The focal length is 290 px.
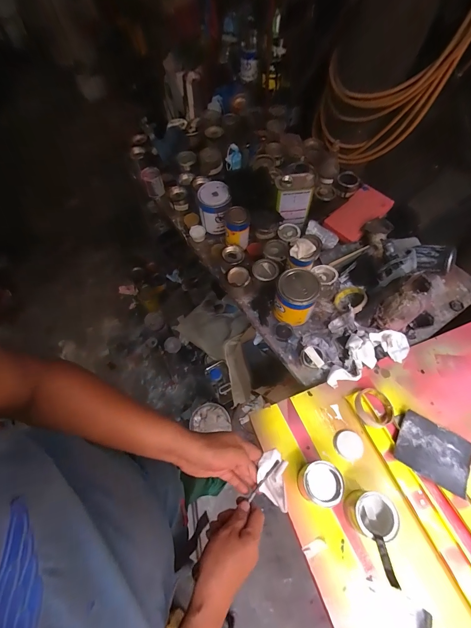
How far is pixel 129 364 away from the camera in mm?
1514

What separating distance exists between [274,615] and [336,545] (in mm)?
836

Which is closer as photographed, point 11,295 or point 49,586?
point 49,586

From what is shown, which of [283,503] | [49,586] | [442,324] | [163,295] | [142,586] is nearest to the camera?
[49,586]

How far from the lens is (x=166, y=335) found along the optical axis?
1460mm

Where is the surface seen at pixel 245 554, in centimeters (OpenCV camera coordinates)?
(1.2, 31.7, 38.0)

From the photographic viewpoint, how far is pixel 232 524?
1.359ft

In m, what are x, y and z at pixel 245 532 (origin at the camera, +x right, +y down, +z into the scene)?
(0.013, 0.309, 0.406)

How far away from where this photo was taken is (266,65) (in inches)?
42.50

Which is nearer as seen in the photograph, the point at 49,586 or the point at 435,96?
the point at 49,586

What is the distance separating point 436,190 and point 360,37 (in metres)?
0.608

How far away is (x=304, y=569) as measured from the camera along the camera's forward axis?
109.5 cm

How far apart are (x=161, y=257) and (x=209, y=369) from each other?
1054 mm

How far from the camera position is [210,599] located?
0.343m

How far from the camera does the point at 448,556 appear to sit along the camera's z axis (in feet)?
1.691

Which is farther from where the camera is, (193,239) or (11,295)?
(11,295)

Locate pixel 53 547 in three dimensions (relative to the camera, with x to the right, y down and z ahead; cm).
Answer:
(-14.2, 18.2, 22.2)

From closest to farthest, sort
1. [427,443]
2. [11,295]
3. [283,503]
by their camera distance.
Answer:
[283,503] < [427,443] < [11,295]

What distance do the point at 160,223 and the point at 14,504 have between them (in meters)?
1.509

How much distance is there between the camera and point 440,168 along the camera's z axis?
1072mm

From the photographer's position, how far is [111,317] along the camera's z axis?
1.636m

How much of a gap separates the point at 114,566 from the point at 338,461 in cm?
47.9

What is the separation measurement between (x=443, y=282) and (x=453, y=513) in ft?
1.797
